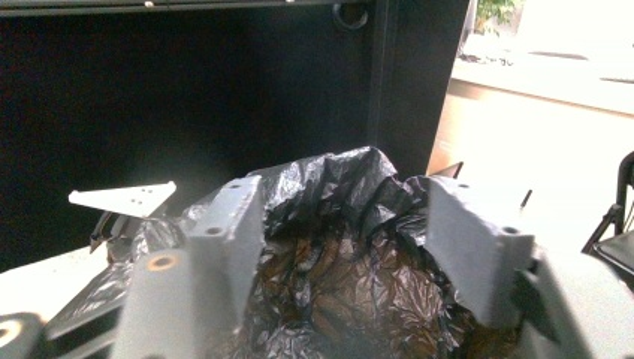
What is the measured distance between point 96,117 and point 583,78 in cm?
182.8

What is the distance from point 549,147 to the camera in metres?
1.421

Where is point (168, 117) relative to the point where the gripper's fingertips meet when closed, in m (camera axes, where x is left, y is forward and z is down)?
(0.541, 1.051, -0.228)

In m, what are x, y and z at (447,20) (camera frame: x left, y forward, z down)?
(-0.518, 1.273, -0.626)

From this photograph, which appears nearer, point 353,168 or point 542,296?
point 542,296

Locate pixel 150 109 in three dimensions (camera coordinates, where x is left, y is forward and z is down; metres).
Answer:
(0.575, 1.119, -0.239)

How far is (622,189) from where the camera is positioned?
0.884 meters

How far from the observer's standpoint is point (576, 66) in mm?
1479

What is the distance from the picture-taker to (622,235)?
0.966 metres

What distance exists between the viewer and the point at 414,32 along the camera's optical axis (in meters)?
1.366

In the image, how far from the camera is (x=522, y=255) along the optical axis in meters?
0.069

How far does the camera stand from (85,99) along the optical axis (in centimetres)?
100.3

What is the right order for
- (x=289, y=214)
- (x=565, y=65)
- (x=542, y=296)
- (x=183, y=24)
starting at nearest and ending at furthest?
1. (x=542, y=296)
2. (x=289, y=214)
3. (x=183, y=24)
4. (x=565, y=65)

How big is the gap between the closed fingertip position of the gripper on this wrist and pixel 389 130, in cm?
159.5

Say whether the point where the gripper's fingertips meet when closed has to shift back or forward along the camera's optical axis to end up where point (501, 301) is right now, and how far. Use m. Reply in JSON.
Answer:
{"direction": "back", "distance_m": 0.038}

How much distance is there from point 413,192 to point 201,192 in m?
1.264

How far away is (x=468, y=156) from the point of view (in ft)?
5.827

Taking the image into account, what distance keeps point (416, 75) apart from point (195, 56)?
3.011ft

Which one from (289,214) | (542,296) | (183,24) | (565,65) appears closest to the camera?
(542,296)

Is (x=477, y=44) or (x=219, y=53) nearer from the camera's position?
(x=219, y=53)

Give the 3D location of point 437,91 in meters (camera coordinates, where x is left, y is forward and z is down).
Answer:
(-0.526, 1.411, -0.379)

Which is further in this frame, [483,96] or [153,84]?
[483,96]

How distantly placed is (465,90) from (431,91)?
0.357 meters

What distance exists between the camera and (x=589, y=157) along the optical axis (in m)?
1.307

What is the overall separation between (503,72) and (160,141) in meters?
1.498

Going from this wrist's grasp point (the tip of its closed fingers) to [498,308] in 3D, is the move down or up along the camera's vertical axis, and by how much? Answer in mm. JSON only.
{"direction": "down", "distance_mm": 24}

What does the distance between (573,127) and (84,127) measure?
181.8cm
